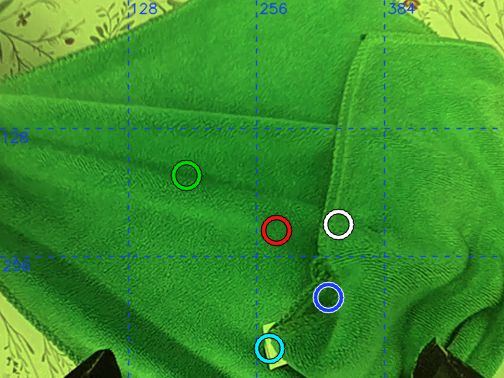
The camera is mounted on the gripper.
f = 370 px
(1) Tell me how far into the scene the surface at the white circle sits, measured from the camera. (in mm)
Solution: 182 mm
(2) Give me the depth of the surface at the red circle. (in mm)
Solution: 189 mm
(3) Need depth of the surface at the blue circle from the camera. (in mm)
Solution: 175 mm
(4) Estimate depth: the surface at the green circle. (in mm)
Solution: 191 mm
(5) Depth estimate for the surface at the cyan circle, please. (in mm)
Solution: 179 mm
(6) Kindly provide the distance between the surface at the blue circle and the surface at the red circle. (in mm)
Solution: 44 mm
